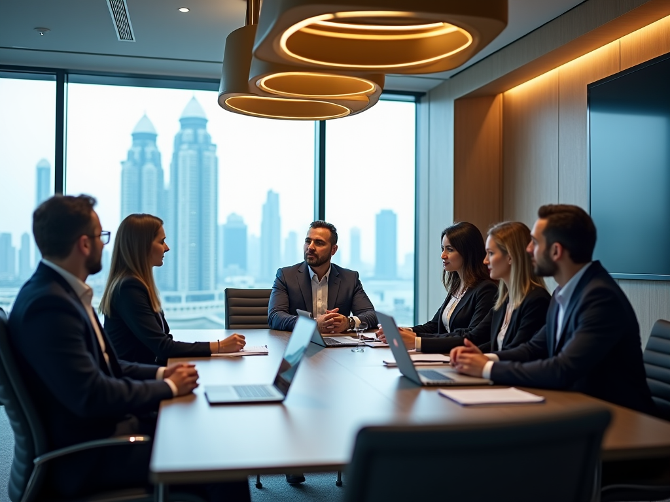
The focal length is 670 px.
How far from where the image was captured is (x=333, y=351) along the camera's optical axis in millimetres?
3568

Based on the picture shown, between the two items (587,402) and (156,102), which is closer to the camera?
(587,402)

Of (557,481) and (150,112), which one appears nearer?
(557,481)

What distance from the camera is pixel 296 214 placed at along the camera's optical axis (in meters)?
7.28

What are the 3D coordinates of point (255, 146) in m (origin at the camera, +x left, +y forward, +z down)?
(0.84, 7.14, -1.11)

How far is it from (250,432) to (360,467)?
753 mm

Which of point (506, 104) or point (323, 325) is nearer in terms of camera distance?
point (323, 325)

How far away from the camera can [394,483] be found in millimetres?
1224

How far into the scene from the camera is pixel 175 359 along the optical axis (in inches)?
129

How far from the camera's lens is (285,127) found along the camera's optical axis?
7191mm

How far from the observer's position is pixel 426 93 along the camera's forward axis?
24.9 feet

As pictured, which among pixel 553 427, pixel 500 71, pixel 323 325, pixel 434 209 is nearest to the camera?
pixel 553 427

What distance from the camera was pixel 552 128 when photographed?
19.8 ft

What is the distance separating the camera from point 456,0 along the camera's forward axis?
2.14 m

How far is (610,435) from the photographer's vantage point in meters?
1.89

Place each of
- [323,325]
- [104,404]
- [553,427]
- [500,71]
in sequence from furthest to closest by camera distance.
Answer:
[500,71] > [323,325] > [104,404] > [553,427]

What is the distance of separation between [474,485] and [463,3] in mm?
1524

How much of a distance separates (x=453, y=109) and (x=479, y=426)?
6.11 m

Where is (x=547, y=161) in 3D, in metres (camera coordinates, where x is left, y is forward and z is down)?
(-1.93, 6.10, -0.81)

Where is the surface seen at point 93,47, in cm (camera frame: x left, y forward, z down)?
(217, 607, -183)

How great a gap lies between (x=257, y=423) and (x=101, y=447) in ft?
1.79

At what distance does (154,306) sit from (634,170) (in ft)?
11.6

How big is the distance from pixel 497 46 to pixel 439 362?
3.87 metres
